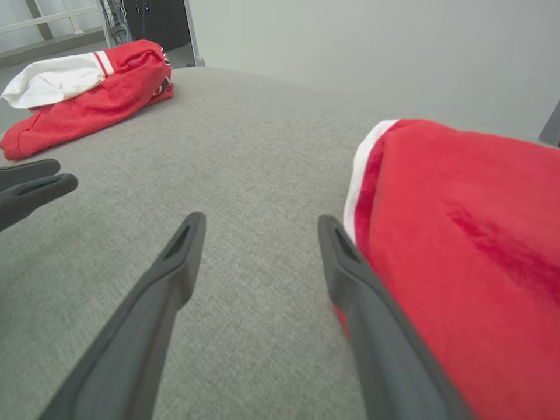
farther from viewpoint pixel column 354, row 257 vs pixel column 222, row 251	Pixel column 222, row 251.
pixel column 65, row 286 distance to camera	6.6 inches.
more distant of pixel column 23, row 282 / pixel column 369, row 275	Pixel column 23, row 282.
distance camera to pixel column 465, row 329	3.8 inches.
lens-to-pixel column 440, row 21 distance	19.9 inches.
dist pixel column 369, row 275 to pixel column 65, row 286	7.1 inches.
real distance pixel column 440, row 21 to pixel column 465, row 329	23.6 inches.
